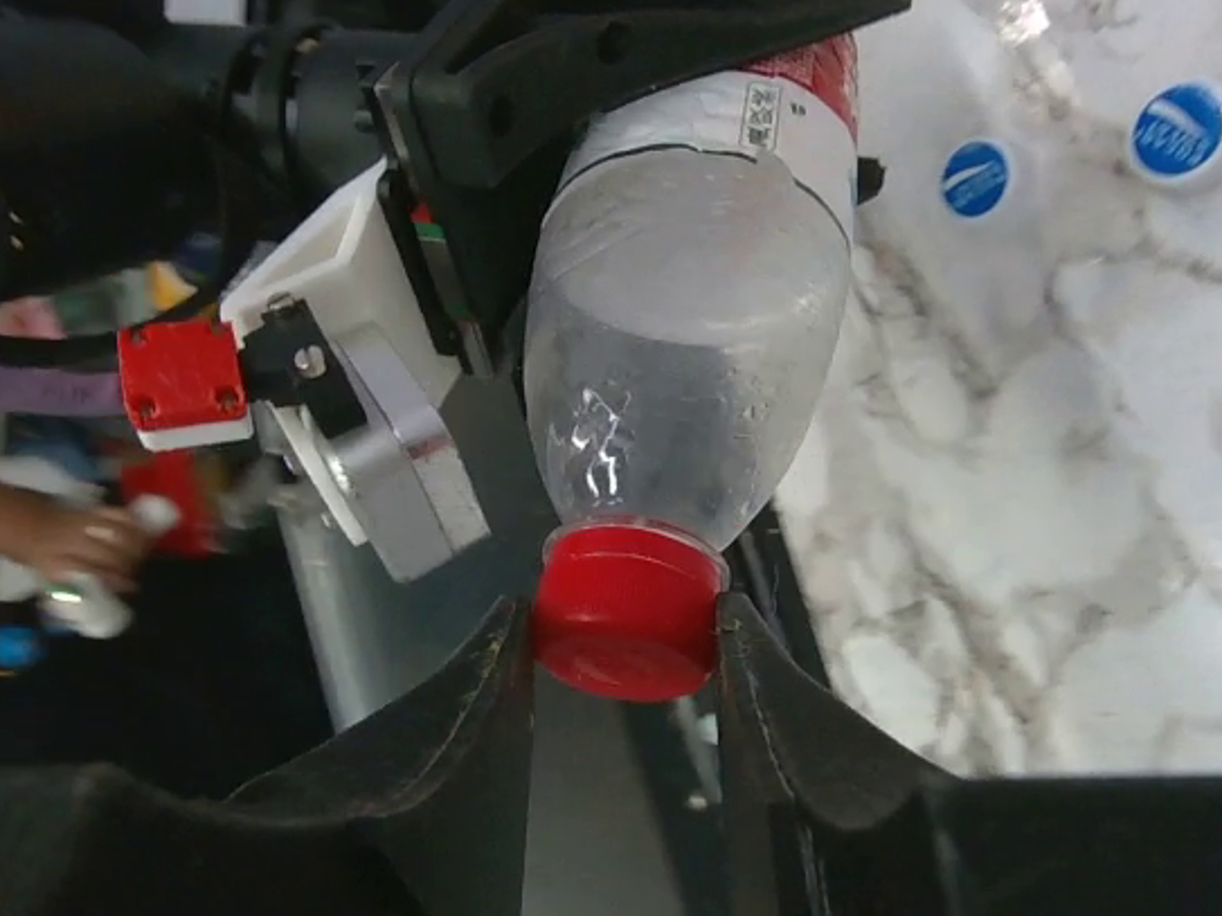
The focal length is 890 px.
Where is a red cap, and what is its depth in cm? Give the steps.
Position in the image: (624, 615)
Edge pixels: (616, 699), (638, 525)
Apparent span = √((638 − 616)² + (699 − 525)²) = 175 px
Physical span ≈ 2.9 cm
Depth = focal length × physical span / apparent span = 890 × 2.9 / 175 = 14.7 cm
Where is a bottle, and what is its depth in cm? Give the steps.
Position in the image: (694, 250)
Edge pixels: (525, 351), (823, 375)
Apparent span = √((823 − 525)² + (375 − 351)²) = 299 px
Physical span ≈ 5.9 cm
Depth = focal length × physical span / apparent span = 890 × 5.9 / 299 = 17.6 cm
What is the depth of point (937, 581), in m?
0.350
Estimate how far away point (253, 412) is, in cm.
16.3
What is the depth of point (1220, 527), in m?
0.272
